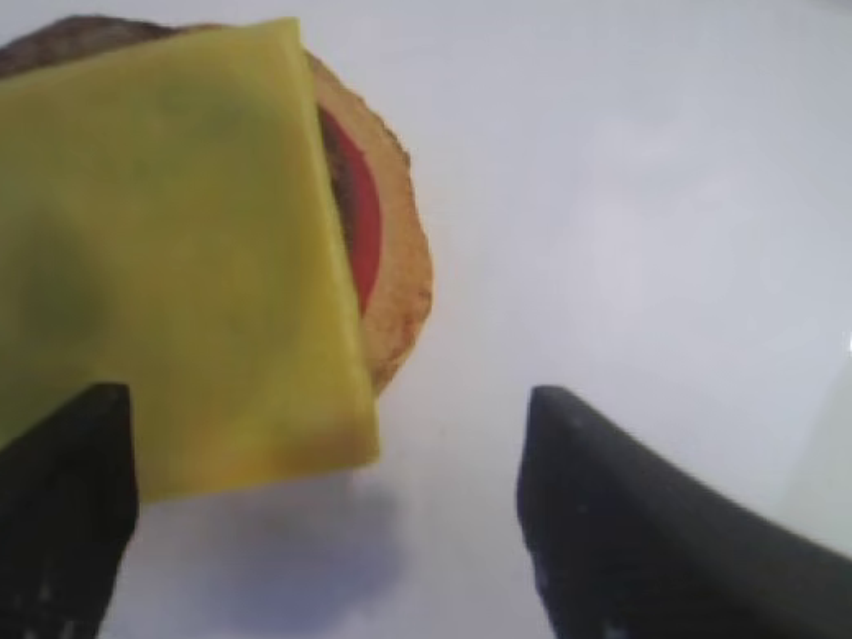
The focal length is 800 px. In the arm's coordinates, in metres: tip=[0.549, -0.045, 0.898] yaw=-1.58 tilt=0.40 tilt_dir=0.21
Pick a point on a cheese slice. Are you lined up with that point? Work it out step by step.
Cheese slice: at (117, 216)
Going straight down, the gripper lands at: (337, 423)
Offset right in the picture: about -0.040 m
Offset up in the picture: about 0.037 m
Picture right, in the arm's axes = (cos(yaw), sin(yaw)) = (cos(-1.58), sin(-1.58)) = (-0.009, -1.000)
Picture up, in the arm's axes = (-sin(yaw), cos(yaw)) = (1.000, -0.009)
Move = offset right * picture right + offset up * picture up = -0.040 * (-0.009, -1.000) + 0.037 * (1.000, -0.009) = (0.037, 0.040) m
New position = tip + move = (0.549, -0.045) + (0.037, 0.040) = (0.586, -0.005) m
Length of the move = sqrt(0.037^2 + 0.040^2) = 0.054 m
Lined up (within 0.02 m)? 0.054 >= 0.02, so no
